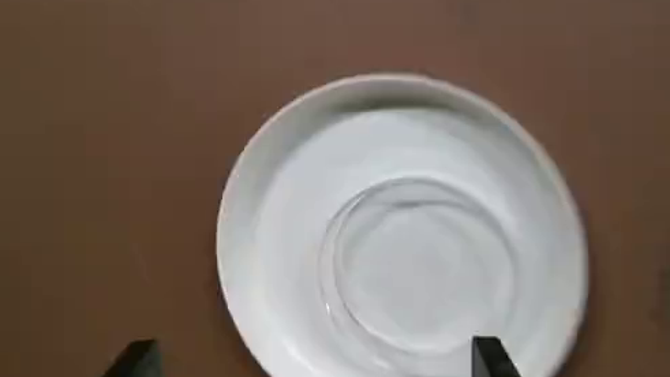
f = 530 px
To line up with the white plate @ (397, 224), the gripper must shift right.
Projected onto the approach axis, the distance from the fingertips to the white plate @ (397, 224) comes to 0.126 m.
